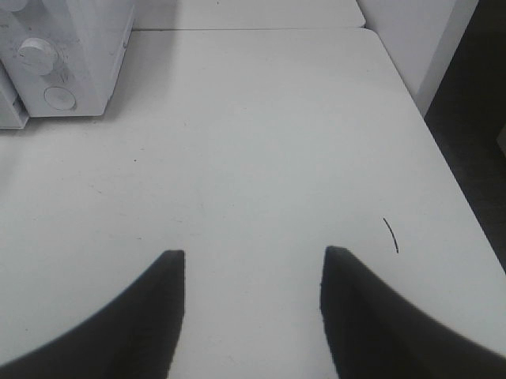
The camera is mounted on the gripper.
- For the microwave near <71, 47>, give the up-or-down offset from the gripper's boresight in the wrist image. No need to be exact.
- up: 5 centimetres
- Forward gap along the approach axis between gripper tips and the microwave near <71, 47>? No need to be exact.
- 35 centimetres
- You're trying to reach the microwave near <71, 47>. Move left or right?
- left
